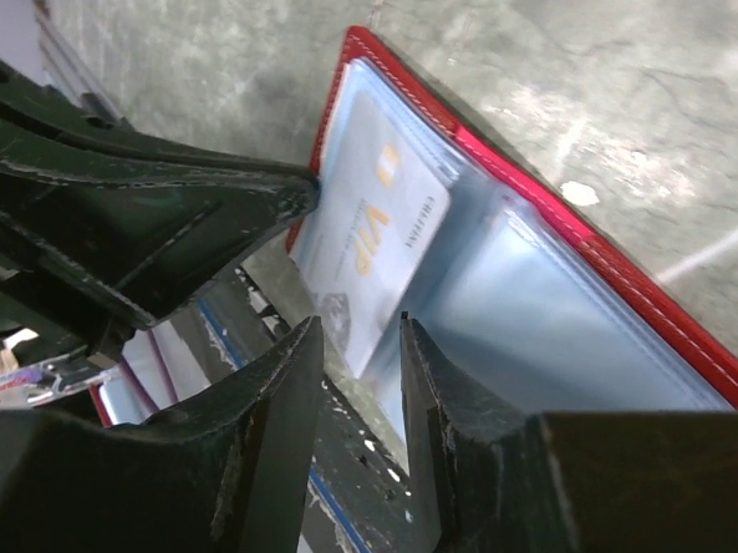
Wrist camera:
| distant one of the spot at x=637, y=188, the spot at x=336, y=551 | spot at x=336, y=551 |
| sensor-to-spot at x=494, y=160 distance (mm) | 125 |
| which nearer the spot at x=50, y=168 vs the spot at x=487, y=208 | spot at x=487, y=208 |
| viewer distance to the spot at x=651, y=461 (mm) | 32 |
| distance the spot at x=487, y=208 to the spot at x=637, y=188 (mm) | 36 |
